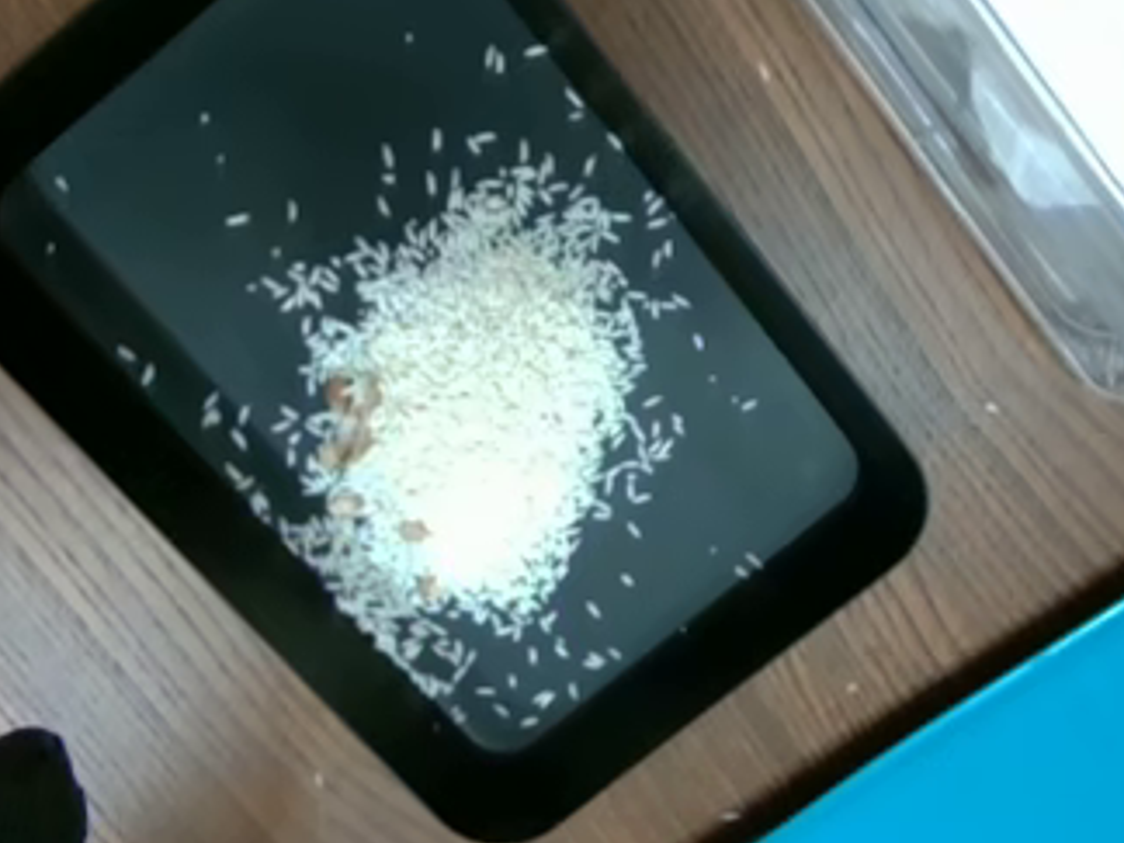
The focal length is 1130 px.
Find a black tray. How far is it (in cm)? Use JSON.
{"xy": [279, 60], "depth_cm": 34.2}
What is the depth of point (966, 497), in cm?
38.9
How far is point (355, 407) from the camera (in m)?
0.366
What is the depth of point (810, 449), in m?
0.380
